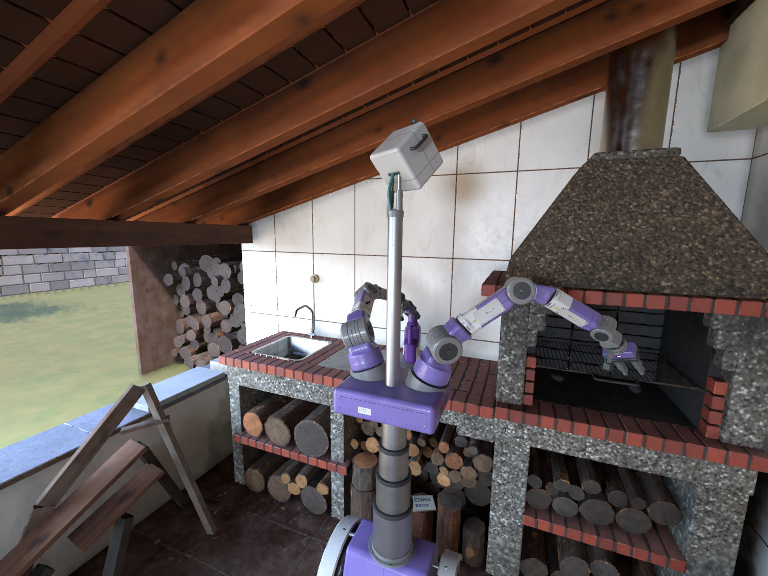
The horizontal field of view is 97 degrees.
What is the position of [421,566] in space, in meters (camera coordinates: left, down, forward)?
(-0.145, 1.080, 1.311)

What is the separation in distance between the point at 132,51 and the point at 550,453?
89.93 inches

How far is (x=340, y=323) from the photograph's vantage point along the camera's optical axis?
8.068 feet

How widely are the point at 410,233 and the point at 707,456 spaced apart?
5.503 feet

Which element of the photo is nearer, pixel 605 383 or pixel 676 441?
pixel 676 441

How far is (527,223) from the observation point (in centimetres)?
190.5

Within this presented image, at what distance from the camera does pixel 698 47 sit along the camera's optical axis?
1.49 meters

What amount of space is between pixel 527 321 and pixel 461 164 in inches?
41.10

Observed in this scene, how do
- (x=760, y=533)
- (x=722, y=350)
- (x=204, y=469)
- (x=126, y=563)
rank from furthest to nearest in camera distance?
1. (x=204, y=469)
2. (x=126, y=563)
3. (x=760, y=533)
4. (x=722, y=350)

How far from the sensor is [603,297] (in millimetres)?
1262

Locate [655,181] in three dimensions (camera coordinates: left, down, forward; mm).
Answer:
(-1048, -411, 1305)

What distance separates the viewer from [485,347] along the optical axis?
209.0 centimetres

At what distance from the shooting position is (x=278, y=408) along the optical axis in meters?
2.24

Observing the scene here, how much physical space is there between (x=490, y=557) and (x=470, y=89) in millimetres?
2167

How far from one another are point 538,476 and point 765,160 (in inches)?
66.35

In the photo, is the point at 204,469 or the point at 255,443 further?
the point at 204,469

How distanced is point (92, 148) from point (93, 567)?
6.495 ft

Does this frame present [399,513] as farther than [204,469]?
No

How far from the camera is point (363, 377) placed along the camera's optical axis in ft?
4.22

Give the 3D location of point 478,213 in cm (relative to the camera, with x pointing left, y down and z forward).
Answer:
(-55.8, -44.0, 199.6)

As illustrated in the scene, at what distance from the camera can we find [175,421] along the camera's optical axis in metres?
2.09

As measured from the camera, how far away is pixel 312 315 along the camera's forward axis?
2464 mm

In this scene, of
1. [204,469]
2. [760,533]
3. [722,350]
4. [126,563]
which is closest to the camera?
[722,350]
